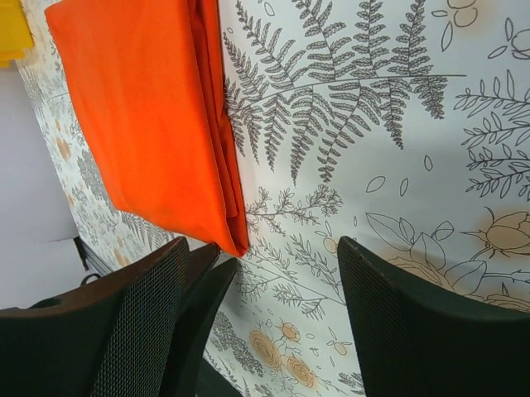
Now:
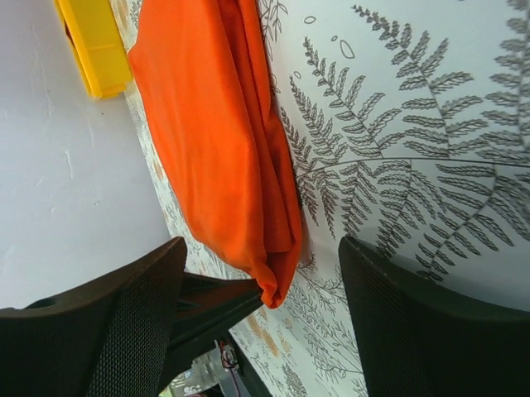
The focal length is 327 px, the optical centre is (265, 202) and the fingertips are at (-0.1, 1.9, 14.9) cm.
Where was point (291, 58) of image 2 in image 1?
[226, 17]
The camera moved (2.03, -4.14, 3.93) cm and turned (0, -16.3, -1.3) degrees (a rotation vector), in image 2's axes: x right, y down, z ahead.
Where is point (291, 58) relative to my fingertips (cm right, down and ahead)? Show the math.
In image 1: (226, 17)
Lens distortion: small
With the camera's turn undone = (226, 17) rotated by (0, 16.3, 1.3) degrees = (324, 16)
Parallax in y = 16 - 58 = -42 px
Pixels from centre = 16 - 202 = -186 px
Depth = (focal length × move down - pixels from centre × move ahead) / parallax = (327 × (-4.14) - (-186) × 3.93) / (-42) = (-1353.78 - (-730.98)) / (-42) = -622.8 / (-42) = 14.8 cm
Right of the camera = (x - centre x) × depth / focal length = (291 - 265) × 14.8 / 327 = 1.2 cm
Down from the camera = (y - centre y) × depth / focal length = (58 - 202) × 14.8 / 327 = -6.5 cm
Offset = (right, down, depth) - fingertips = (1.2, -6.5, 14.8) - (-0.1, 1.9, 14.9) = (1.3, -8.4, -0.1) cm
Would the fingertips close on that exact spot? no
